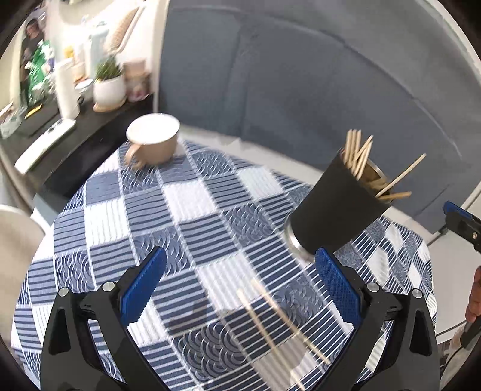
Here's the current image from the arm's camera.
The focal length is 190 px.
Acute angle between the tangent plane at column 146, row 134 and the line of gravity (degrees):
86°
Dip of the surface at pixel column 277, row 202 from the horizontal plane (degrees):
0°
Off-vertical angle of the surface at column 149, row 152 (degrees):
10°
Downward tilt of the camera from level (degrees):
47°
